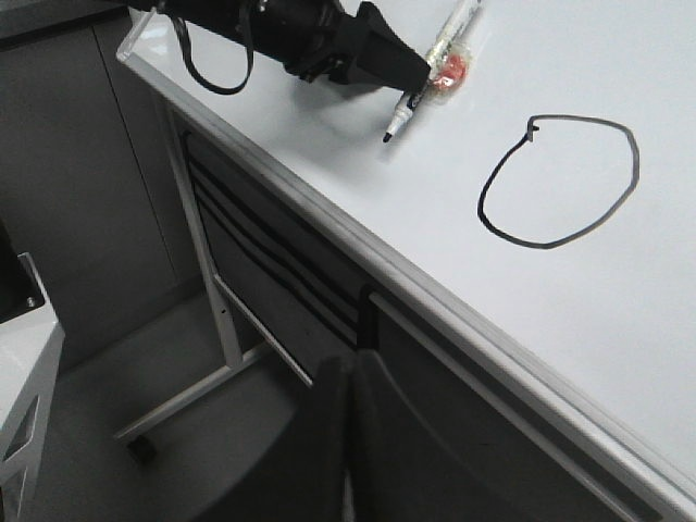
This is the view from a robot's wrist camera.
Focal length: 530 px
Prompt: How far does the spot at pixel (375, 336) lie from the point of view of this shot (meters)? Format: JSON
Response: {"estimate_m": 0.580}

Prompt: Depth reading at the spot at pixel (451, 493) (meters)? Format: JSON
Response: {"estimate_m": 0.069}

Prompt: Distance from camera to the spot at pixel (51, 119): does it exceed 0.4 metres? Format: JSON
Response: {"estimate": true}

